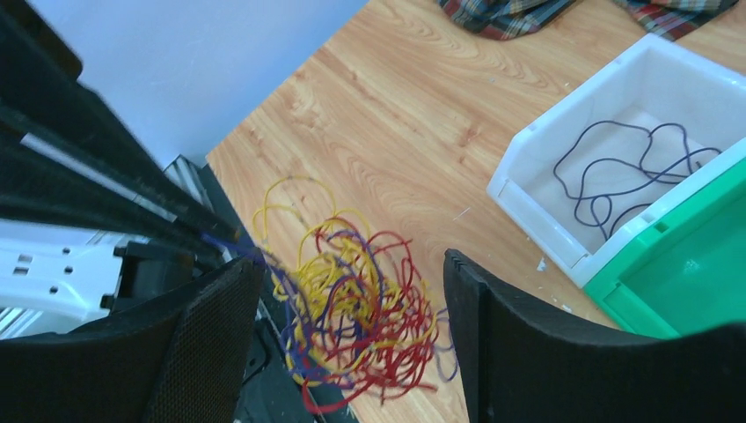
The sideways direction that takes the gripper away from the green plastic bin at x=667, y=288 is left.
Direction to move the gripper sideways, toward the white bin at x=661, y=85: right.
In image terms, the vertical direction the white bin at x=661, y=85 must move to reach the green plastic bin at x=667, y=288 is down.
